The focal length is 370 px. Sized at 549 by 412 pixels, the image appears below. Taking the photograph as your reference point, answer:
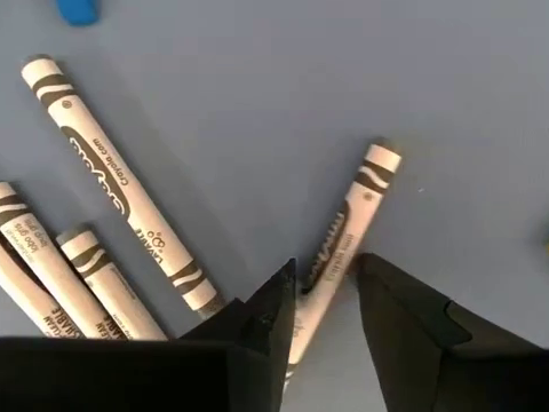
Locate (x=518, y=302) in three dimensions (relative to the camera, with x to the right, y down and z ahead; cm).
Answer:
(6.8, 2.7, 9.8)

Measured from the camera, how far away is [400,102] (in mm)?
92

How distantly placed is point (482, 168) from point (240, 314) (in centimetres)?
7.1

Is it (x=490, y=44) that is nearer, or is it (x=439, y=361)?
(x=439, y=361)

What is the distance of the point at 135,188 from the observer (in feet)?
0.314

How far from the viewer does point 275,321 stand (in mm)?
66

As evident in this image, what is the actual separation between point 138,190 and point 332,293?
0.187 ft

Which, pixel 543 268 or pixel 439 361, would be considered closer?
pixel 439 361

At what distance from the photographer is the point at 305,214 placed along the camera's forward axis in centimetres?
9.9

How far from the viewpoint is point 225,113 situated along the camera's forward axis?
0.096m

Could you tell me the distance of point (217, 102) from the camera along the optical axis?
9.6 centimetres

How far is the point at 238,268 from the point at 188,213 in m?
0.020

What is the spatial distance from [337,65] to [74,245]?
3.22 inches

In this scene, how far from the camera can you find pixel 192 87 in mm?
96

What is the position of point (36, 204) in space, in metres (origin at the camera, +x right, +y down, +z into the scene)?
(-0.066, 0.000, 0.105)

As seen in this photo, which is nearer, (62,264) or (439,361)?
(439,361)

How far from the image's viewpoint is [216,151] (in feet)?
0.322

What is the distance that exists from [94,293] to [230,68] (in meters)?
0.072

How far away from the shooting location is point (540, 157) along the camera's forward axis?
91 mm

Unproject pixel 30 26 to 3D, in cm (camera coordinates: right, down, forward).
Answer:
(-6.2, -4.5, 9.6)

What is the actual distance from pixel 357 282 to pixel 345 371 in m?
0.028
